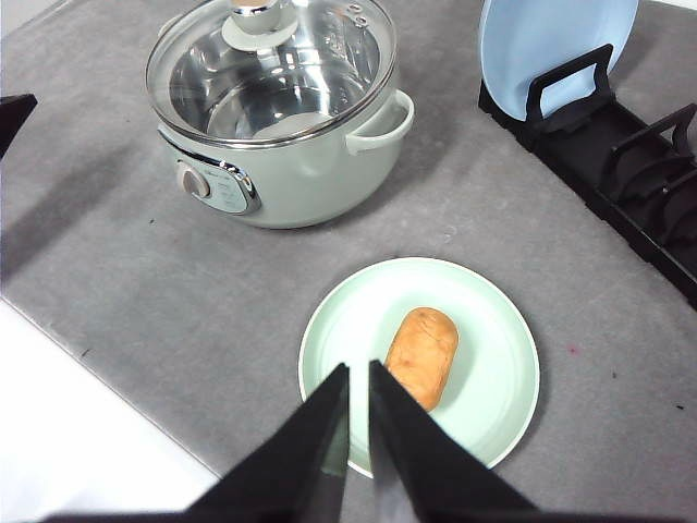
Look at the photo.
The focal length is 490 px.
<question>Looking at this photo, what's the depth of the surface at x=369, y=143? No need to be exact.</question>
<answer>about 428 millimetres</answer>
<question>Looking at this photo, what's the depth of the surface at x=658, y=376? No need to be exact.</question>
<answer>about 417 millimetres</answer>
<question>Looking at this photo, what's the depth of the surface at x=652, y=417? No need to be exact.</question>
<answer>about 400 millimetres</answer>
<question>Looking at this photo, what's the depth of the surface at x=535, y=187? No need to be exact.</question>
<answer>about 528 millimetres</answer>
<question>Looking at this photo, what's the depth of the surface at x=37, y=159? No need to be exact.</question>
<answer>about 619 millimetres</answer>
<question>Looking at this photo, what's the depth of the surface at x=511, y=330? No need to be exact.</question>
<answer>about 431 millimetres</answer>
